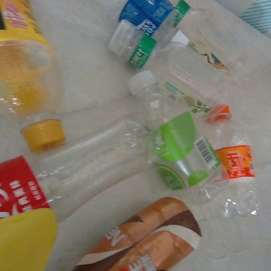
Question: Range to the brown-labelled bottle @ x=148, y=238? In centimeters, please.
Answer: About 18.5 cm.

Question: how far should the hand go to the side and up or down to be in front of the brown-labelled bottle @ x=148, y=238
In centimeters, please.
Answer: Left by 1.4 cm / down by 8.5 cm.

